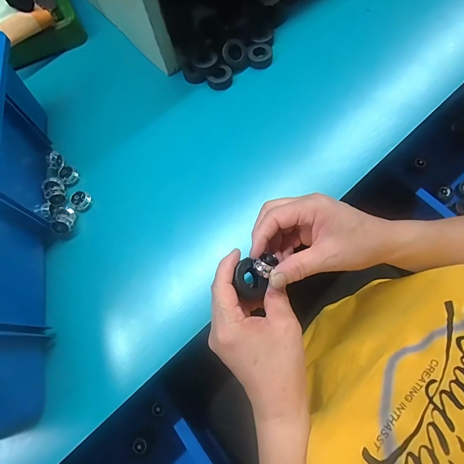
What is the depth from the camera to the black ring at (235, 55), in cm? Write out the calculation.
Edge pixels: (235, 38), (235, 72)
Physical size across the line of sight ≈ 5.0 cm
Apparent size = 72 - 38 = 34 px
Focal length ≈ 300 px
Distance from the camera = focal length · physical size / apparent size = 300 · 5.0 / 34 = 44.1 cm
